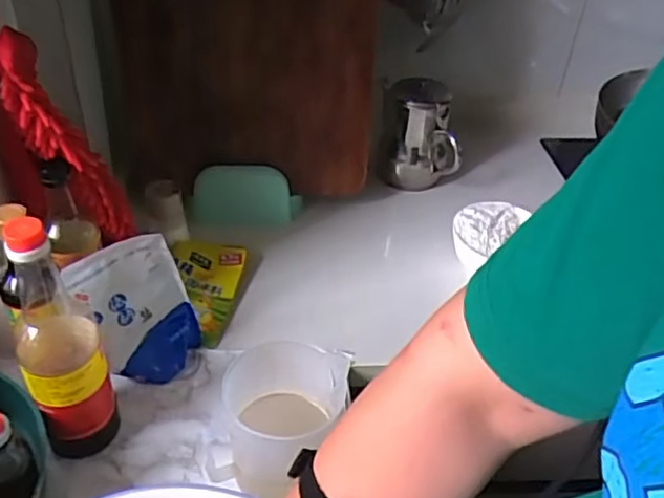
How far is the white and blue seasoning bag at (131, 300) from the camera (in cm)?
71.0
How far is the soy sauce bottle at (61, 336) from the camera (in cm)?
61.0
